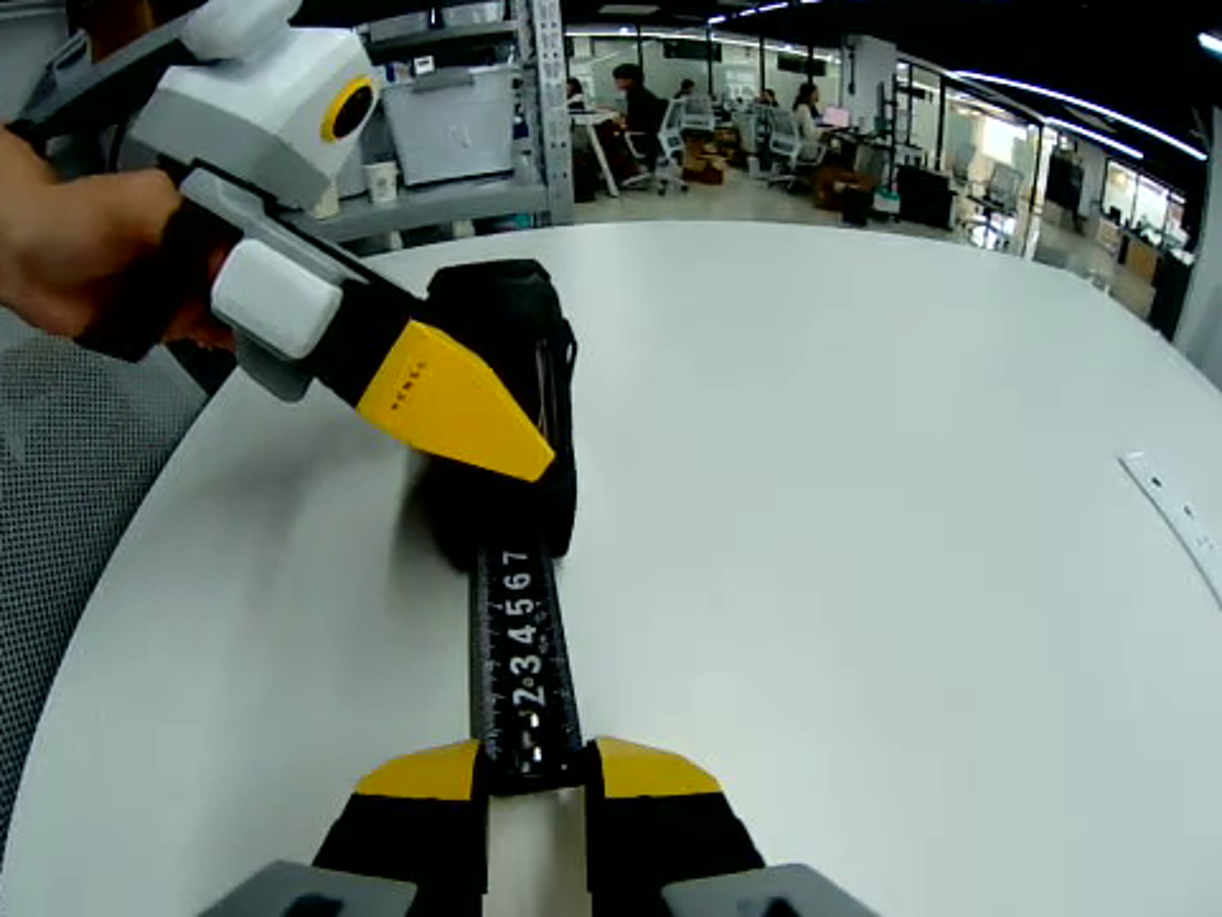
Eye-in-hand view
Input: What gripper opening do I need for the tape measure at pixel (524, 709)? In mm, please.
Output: 25 millimetres
